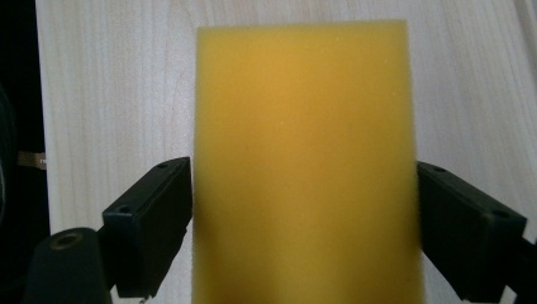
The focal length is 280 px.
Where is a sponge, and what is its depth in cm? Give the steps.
Position in the image: (307, 165)
Edge pixels: (195, 162), (414, 162)
Size in pixels = 414 - 195 = 219 px
Physical size: about 6.1 cm
Depth = focal length * physical size / size in pixels = 280 * 6.1 / 219 = 7.8 cm
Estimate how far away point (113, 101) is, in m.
0.127
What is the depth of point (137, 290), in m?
0.064
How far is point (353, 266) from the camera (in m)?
0.072
